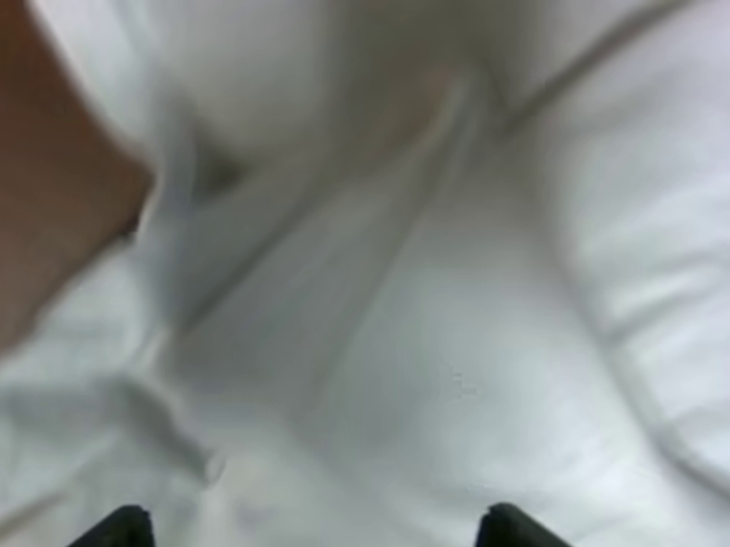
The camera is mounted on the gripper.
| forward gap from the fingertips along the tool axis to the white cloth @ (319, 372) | 8 cm |
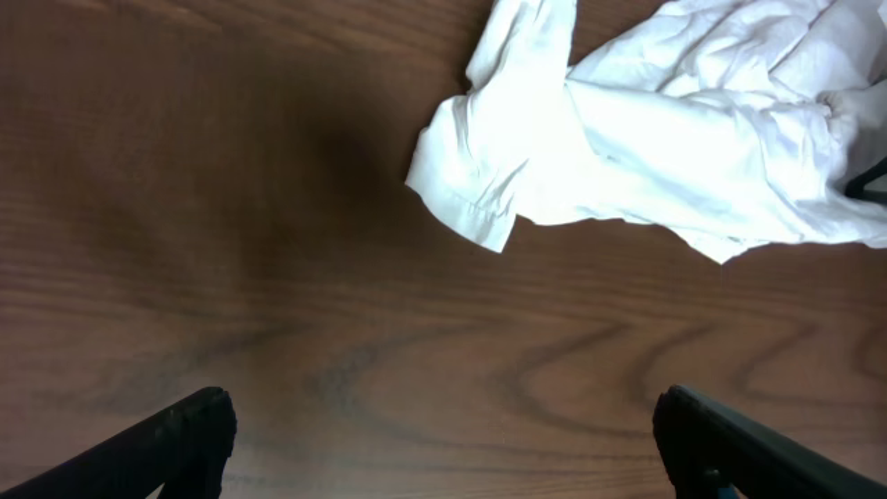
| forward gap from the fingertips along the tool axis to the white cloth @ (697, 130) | 28 cm |
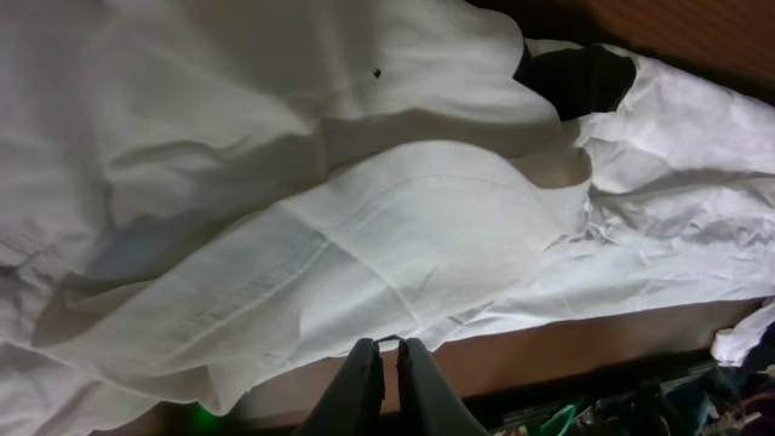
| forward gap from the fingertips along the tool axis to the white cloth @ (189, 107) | 4 cm |
